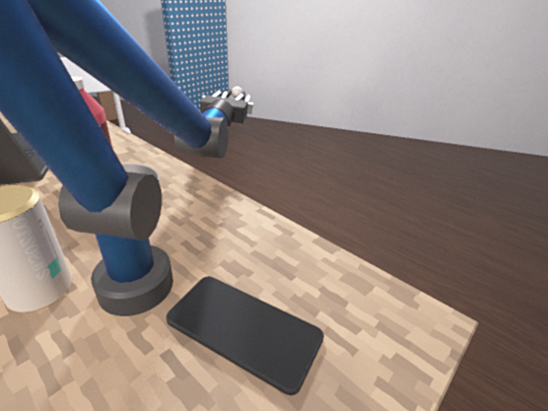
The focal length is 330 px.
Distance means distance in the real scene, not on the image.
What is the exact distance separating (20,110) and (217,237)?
29.7cm

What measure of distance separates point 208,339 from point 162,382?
0.053m

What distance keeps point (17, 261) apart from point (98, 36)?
0.739ft

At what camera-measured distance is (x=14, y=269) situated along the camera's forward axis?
311 millimetres

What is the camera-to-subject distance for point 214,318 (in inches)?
13.46

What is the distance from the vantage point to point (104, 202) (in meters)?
0.277

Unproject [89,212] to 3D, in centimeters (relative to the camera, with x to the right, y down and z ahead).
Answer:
(-16.2, 0.6, 28.6)

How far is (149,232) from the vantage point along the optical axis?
0.321 meters

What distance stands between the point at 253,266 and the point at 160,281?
0.384ft

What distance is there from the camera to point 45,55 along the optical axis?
0.186 meters

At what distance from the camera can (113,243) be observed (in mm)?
312

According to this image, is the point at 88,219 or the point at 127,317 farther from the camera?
the point at 127,317

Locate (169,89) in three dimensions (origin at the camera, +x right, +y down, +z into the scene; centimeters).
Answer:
(-10.9, -12.1, 33.9)

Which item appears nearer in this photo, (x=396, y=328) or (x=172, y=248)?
(x=396, y=328)

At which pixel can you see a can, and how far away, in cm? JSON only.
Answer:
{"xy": [16, 246], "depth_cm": 30.2}

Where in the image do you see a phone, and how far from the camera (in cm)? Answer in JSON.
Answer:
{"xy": [248, 333], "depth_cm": 33.0}

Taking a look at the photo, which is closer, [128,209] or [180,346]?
[128,209]

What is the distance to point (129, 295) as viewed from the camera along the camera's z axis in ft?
1.086

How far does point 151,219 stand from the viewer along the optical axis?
322 millimetres
